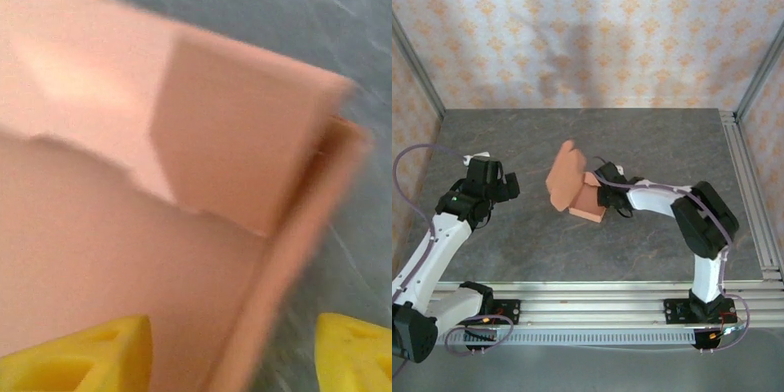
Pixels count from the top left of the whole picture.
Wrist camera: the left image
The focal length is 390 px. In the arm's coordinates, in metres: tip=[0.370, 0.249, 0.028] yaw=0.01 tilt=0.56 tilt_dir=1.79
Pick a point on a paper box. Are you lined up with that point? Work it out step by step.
Paper box: pixel (57, 248)
Going straight down, the gripper lands at: (234, 329)
Gap right in the image: about -0.045 m
Gap up in the image: about 0.020 m
Image right, in the arm's axes = (cos(yaw), sin(yaw)) = (cos(0.01), sin(0.01)) = (1.000, 0.010)
Image up, in the arm's axes = (-sin(yaw), cos(yaw)) = (-0.010, 1.000)
Move = gap right * image right + gap up * image up = -0.045 * (1.000, 0.010) + 0.020 * (-0.010, 1.000) = (-0.045, 0.020) m
New position = tip + move = (0.370, 0.249) + (-0.045, 0.020) = (0.325, 0.269) m
Distance to move = sqrt((-0.045)^2 + 0.020^2) = 0.049 m
Lined up (within 0.02 m)? 0.049 >= 0.02, so no
